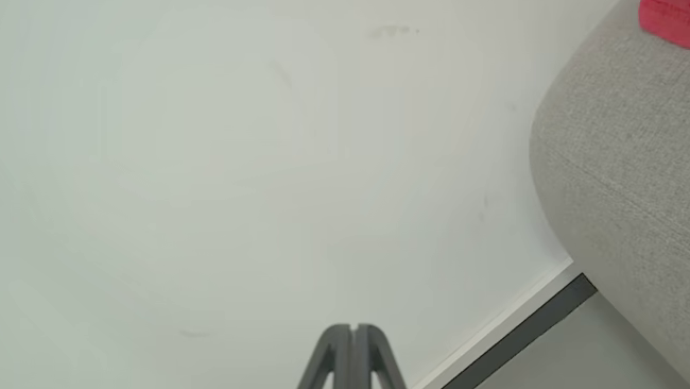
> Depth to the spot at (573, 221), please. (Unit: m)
It's roughly 0.372 metres from the lens.
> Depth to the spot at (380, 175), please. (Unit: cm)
Around 60.0 centimetres.
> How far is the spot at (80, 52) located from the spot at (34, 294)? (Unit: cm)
About 29.1 centimetres, straight-line.
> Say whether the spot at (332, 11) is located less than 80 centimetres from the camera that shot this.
yep
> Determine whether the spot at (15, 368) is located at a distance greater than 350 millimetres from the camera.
yep
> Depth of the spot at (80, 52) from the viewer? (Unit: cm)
I'd say 53.4 centimetres.
